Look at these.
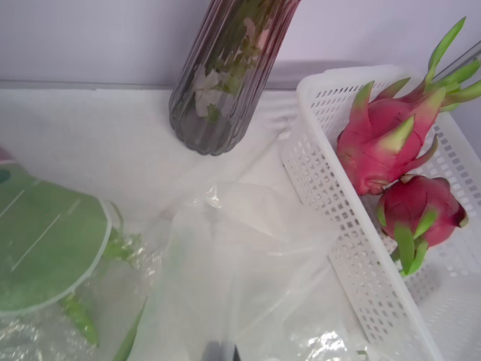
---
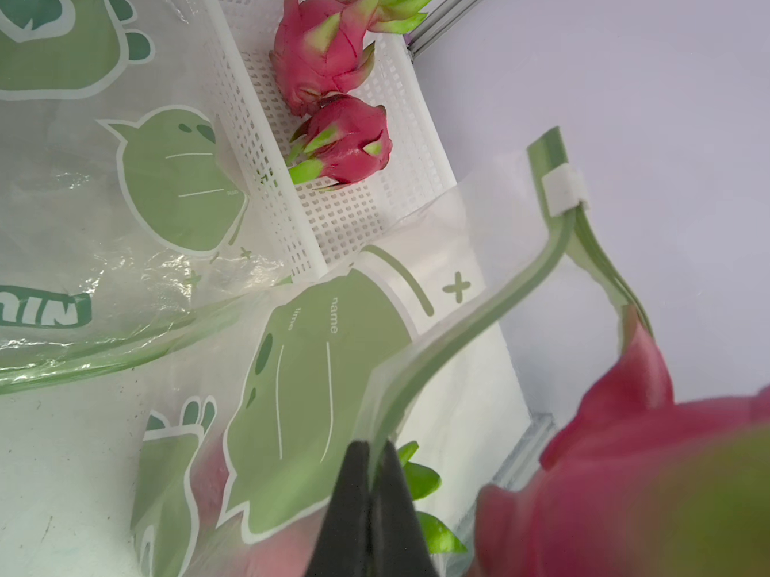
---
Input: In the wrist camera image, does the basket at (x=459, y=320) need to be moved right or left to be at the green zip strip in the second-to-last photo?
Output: Left
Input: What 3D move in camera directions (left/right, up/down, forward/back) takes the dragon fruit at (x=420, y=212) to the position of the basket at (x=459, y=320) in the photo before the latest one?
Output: Right: 3.0 inches; down: 5.3 inches; forward: 1.2 inches
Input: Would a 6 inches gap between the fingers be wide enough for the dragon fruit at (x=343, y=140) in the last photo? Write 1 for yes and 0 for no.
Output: 1
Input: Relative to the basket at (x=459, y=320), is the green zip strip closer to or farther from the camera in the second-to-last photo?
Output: Closer
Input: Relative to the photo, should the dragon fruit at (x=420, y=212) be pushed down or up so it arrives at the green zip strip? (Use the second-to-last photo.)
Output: Down
